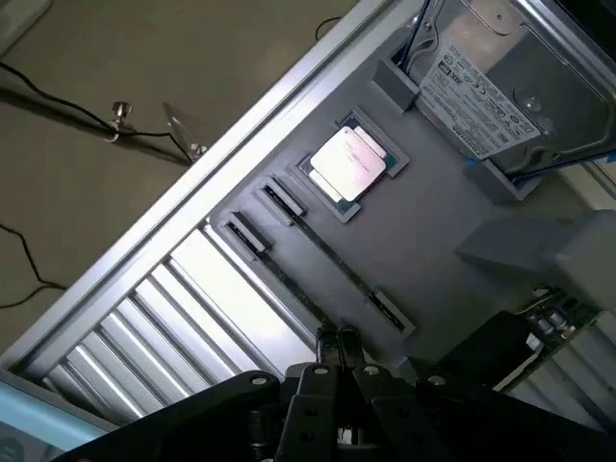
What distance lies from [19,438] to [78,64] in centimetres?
125.0

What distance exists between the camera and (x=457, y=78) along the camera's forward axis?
192mm

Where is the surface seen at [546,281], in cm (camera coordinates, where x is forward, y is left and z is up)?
(16.0, -10.2, -2.0)

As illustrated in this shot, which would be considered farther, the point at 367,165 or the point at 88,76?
the point at 88,76

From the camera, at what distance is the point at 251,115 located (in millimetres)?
285

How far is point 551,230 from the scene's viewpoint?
0.17 metres

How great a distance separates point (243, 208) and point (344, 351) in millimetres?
169

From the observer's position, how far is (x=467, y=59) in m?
0.17

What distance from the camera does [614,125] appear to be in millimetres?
136

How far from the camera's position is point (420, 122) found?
0.27 meters

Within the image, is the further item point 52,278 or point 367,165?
point 52,278

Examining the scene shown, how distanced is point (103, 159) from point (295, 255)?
1117 millimetres

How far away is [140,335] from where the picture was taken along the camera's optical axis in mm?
296

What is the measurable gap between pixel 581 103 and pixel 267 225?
197 millimetres

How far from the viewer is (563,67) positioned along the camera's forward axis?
134mm

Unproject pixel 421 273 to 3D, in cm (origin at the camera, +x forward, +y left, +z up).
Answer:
(27.0, -8.1, -2.7)

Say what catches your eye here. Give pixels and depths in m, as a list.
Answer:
- ram [290,283]: 0.274 m
- square silver processor [348,164]: 0.260 m
- hard drive [500,87]: 0.169 m
- grey tray [423,242]: 0.270 m

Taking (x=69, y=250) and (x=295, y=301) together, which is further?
(x=69, y=250)
